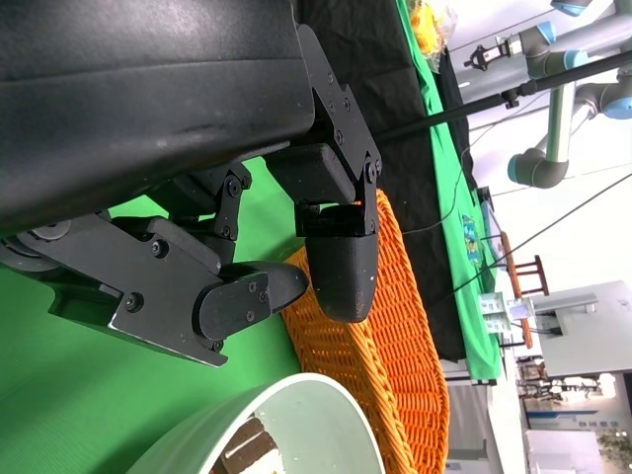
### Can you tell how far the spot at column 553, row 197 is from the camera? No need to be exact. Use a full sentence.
The depth at the spot at column 553, row 197 is 204 cm.

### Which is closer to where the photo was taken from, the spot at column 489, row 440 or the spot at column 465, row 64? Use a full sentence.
When the spot at column 489, row 440 and the spot at column 465, row 64 are compared by distance to the camera, the closer is the spot at column 489, row 440.

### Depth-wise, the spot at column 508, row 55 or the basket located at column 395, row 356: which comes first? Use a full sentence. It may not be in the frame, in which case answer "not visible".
Of the basket located at column 395, row 356 and the spot at column 508, row 55, the one nearer the lens is the basket located at column 395, row 356.

